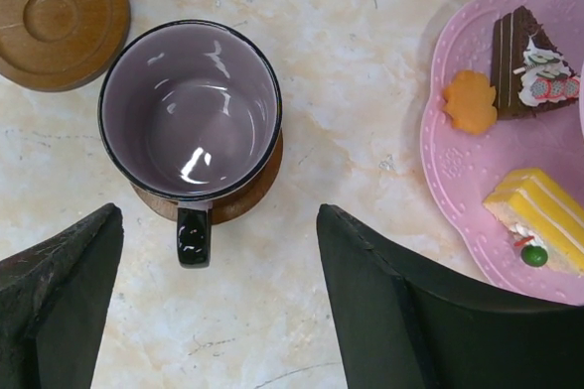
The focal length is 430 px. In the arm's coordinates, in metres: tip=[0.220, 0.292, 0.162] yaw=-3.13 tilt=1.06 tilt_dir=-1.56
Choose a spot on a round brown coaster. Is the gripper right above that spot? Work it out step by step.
Round brown coaster: pixel (50, 6)
Spot straight below the gripper: (224, 223)
Gap right in the picture ~ -0.126 m
Gap up in the picture ~ 0.151 m
Picture right, in the arm's axes = (cos(yaw), sin(yaw)) = (cos(-3.13), sin(-3.13)) = (-1.000, -0.012)
Picture up, in the arm's axes = (-sin(yaw), cos(yaw)) = (0.012, -1.000)
Move = gap right * picture right + gap up * picture up = -0.126 * (-1.000, -0.012) + 0.151 * (0.012, -1.000) = (0.128, -0.149) m
New position = tip + move = (0.220, 0.292) + (0.128, -0.149) = (0.348, 0.143) m
Distance to move = sqrt(0.128**2 + (-0.149)**2) = 0.196 m
Lined up (within 0.02 m)? 0.196 >= 0.02, so no
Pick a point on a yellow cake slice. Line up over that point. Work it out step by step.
Yellow cake slice: pixel (529, 204)
Spot straight below the gripper: (224, 223)
Gap right in the picture ~ 0.190 m
Gap up in the picture ~ 0.012 m
Picture right, in the arm's axes = (cos(yaw), sin(yaw)) = (cos(-3.13), sin(-3.13)) = (-1.000, -0.012)
Picture up, in the arm's axes = (-sin(yaw), cos(yaw)) = (0.012, -1.000)
Move = gap right * picture right + gap up * picture up = 0.190 * (-1.000, -0.012) + 0.012 * (0.012, -1.000) = (-0.190, -0.014) m
New position = tip + move = (0.220, 0.292) + (-0.190, -0.014) = (0.030, 0.278) m
Distance to move = sqrt((-0.190)**2 + (-0.014)**2) = 0.191 m
Lined up to begin with (within 0.02 m)? 0.191 >= 0.02, so no
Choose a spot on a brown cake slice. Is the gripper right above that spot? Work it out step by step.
Brown cake slice: pixel (532, 75)
Spot straight below the gripper: (224, 223)
Gap right in the picture ~ 0.192 m
Gap up in the picture ~ 0.091 m
Picture right, in the arm's axes = (cos(yaw), sin(yaw)) = (cos(-3.13), sin(-3.13)) = (-1.000, -0.012)
Picture up, in the arm's axes = (-sin(yaw), cos(yaw)) = (0.012, -1.000)
Move = gap right * picture right + gap up * picture up = 0.192 * (-1.000, -0.012) + 0.091 * (0.012, -1.000) = (-0.191, -0.093) m
New position = tip + move = (0.220, 0.292) + (-0.191, -0.093) = (0.029, 0.199) m
Distance to move = sqrt((-0.191)**2 + (-0.093)**2) = 0.212 m
Lined up (within 0.02 m)? 0.212 >= 0.02, so no
